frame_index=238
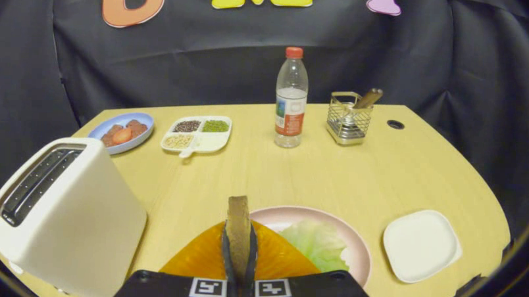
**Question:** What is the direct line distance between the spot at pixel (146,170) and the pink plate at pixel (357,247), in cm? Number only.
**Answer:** 40.5

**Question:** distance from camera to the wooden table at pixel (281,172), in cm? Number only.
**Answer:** 40.4

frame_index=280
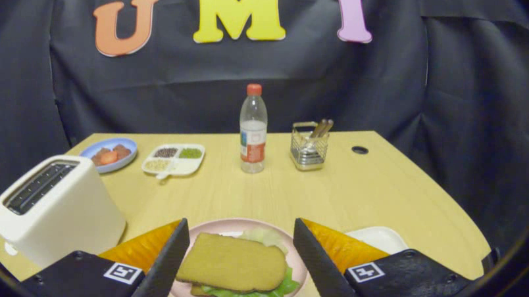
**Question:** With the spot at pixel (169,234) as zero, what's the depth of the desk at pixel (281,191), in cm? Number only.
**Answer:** 34.6

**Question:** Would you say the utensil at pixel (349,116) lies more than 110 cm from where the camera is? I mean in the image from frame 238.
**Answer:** No.

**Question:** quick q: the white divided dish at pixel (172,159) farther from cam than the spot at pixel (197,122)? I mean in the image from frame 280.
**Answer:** No.

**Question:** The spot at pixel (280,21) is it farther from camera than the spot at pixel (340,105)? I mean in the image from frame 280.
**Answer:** No.

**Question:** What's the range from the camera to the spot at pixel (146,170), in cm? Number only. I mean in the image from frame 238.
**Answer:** 38.5

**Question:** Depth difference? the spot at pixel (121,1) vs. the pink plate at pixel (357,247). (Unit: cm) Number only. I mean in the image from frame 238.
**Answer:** 22.6

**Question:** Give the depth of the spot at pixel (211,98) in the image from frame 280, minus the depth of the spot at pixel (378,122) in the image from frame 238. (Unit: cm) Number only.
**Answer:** 21.9

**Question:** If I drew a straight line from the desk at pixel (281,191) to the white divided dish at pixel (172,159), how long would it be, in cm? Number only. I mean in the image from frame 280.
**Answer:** 30.7

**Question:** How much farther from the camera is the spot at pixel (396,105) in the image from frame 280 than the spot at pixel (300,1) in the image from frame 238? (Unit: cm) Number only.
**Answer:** 29.2

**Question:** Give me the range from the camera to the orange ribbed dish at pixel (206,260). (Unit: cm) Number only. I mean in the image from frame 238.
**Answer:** 8.9

